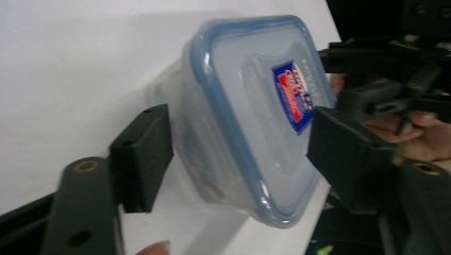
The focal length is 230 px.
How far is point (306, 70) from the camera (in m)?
0.142
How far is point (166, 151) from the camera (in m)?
0.088
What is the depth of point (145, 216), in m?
0.104
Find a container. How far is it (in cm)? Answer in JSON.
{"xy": [246, 87], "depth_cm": 9.3}
